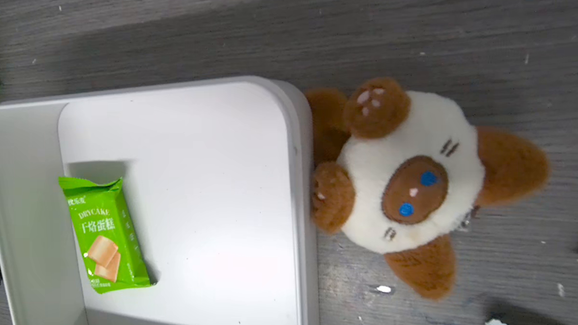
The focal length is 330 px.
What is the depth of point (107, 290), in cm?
23.9
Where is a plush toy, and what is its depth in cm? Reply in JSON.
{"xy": [409, 167], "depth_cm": 14.0}
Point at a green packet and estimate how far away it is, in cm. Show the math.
Location: (108, 243)
Endpoints: (90, 181), (121, 289)
Apparent span = √((121 - 90)² + (289 - 181)²) = 112 px
Physical span ≈ 7.4 cm
Depth = focal length × physical span / apparent span = 330 × 7.4 / 112 = 21.8 cm
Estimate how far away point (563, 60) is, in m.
0.14
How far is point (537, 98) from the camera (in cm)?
15.1
